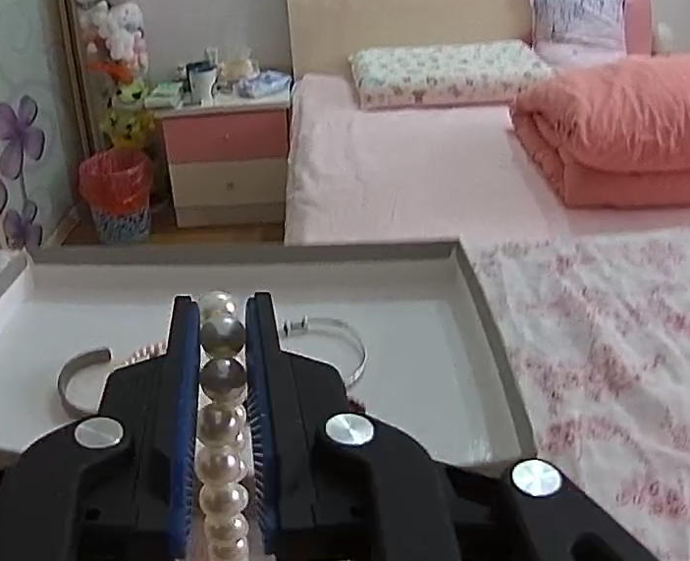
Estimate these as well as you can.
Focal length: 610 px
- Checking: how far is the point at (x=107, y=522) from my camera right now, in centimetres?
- around 6.7 centimetres
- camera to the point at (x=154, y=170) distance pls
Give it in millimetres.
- around 2165 millimetres
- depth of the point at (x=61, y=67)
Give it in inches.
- around 79.8 inches
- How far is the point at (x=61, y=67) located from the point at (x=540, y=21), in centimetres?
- around 184.6 centimetres
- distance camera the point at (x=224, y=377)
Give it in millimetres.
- around 117 millimetres
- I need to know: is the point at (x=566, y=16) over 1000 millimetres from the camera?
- yes
